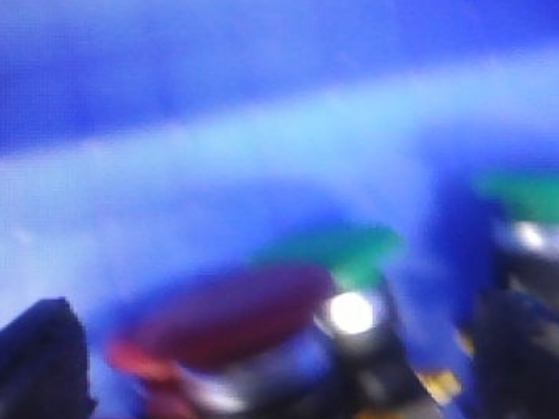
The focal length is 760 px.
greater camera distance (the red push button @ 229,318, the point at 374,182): point at 374,182
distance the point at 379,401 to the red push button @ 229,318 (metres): 0.04
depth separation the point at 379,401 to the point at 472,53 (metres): 0.03
